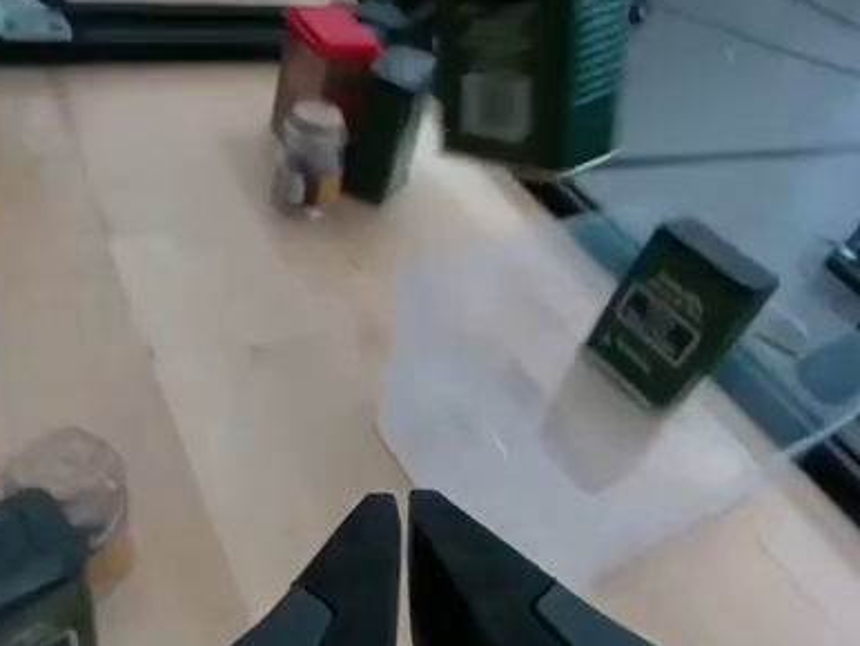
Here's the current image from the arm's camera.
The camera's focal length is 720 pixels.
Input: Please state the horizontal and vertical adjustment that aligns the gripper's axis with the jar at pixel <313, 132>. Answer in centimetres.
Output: left 2.1, up 5.0
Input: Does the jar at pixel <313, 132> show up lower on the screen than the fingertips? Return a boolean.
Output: False
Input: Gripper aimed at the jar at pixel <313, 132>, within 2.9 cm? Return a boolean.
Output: False
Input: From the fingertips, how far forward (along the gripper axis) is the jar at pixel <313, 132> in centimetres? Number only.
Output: 35.0
